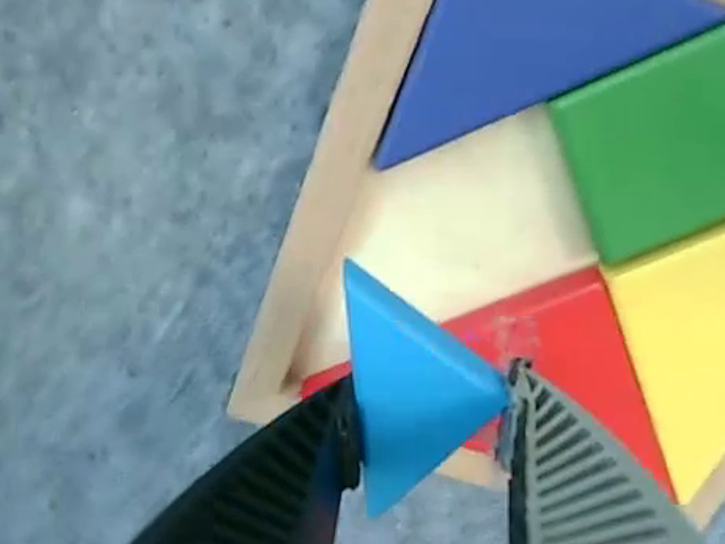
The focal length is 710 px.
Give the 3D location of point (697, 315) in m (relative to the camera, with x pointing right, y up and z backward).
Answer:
(0.069, -0.009, -0.142)

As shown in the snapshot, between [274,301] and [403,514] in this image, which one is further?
[403,514]

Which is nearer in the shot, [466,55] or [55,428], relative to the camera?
[466,55]

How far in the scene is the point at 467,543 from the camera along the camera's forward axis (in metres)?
0.184

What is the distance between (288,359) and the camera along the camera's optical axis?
151 mm

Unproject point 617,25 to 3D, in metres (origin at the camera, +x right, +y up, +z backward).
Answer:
(0.043, 0.042, -0.119)

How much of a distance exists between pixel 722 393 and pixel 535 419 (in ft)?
0.222

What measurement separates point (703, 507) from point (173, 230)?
13.8 cm

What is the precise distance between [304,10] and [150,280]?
6.4cm

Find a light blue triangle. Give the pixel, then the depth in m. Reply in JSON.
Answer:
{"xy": [411, 384], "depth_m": 0.114}

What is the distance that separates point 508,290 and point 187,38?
79mm

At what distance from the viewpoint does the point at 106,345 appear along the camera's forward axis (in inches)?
6.32

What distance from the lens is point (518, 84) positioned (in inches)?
4.88

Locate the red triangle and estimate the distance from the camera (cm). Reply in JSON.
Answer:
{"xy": [579, 362], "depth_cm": 14.7}

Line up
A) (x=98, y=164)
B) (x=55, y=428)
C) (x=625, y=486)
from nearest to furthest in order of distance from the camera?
(x=625, y=486) → (x=98, y=164) → (x=55, y=428)

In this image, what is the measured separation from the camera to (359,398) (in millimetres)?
117

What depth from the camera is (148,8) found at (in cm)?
13.0

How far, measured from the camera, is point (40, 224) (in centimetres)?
14.8

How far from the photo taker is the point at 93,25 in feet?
0.432
